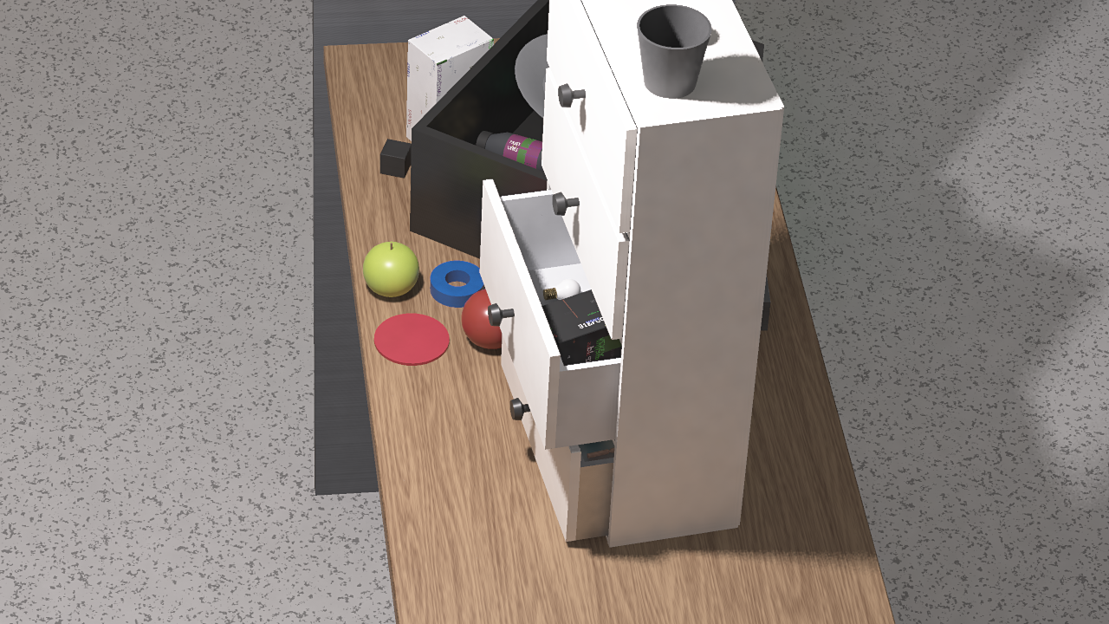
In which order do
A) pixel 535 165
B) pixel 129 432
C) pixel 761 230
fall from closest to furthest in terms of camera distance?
pixel 761 230 → pixel 535 165 → pixel 129 432

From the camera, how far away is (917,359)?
5.86 meters

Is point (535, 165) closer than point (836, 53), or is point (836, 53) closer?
point (535, 165)

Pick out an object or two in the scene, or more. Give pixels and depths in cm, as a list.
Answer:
- cube (395, 159): 469.2 cm

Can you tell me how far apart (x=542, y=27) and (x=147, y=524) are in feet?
3.93

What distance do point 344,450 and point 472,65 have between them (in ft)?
3.30

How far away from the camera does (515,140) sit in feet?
14.99

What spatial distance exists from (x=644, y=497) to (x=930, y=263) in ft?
6.47

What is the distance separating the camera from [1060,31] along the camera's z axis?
655.4 cm

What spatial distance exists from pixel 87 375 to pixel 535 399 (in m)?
1.79

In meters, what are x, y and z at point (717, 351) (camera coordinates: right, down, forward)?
(0.185, 0.045, 4.042)

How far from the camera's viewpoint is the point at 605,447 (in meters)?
4.32

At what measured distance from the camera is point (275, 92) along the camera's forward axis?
6.32 m

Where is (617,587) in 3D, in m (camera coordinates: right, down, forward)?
(0.073, 0.321, 4.161)

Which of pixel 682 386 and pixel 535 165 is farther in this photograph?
pixel 535 165

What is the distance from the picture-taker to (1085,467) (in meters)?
5.68

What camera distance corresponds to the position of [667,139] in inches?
150.16

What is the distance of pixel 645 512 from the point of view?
4.18 meters
